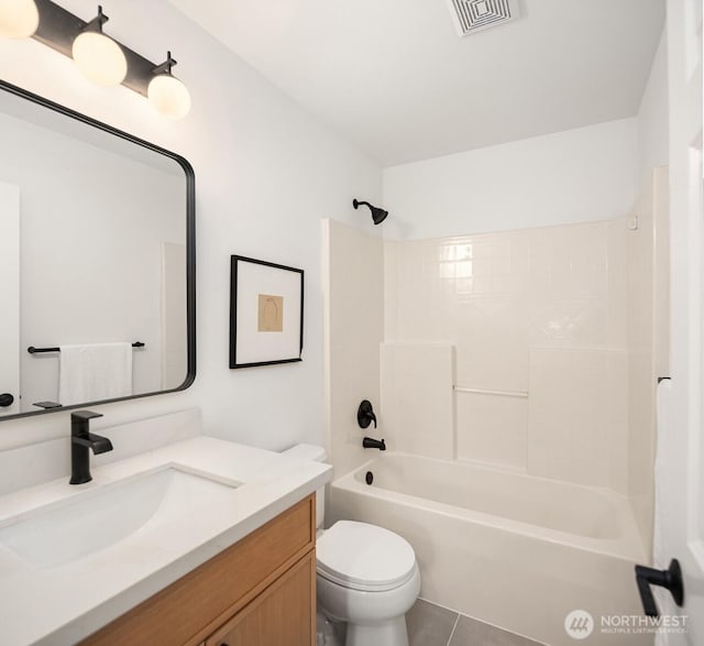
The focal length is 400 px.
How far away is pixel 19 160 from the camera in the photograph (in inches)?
40.5

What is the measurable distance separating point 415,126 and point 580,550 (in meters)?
2.29

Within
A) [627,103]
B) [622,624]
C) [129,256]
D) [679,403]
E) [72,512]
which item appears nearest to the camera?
[679,403]

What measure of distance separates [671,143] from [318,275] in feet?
5.66

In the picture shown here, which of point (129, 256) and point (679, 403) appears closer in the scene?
point (679, 403)

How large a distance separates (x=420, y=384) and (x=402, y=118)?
168 centimetres

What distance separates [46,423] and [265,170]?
133 centimetres

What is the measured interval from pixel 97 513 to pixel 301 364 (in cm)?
119

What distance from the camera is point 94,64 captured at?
44.1 inches

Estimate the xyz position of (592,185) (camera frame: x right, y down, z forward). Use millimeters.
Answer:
(1421, -813, 2350)

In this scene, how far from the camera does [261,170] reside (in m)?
1.84

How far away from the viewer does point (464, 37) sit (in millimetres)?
1606

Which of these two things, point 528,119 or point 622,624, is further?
point 528,119

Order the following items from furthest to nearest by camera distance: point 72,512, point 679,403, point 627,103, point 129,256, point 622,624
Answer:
point 627,103 → point 622,624 → point 129,256 → point 72,512 → point 679,403

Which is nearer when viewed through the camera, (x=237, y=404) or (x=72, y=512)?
(x=72, y=512)

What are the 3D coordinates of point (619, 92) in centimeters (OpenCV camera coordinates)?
(135, -116, 200)

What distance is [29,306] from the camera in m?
1.04

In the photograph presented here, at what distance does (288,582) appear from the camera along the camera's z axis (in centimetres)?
106

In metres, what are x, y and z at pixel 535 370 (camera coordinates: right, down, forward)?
(1.12, 0.29, 2.44)

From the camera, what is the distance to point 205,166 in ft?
5.10

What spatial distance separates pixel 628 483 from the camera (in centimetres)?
217

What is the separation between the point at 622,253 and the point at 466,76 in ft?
4.27

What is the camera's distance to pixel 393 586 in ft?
4.76
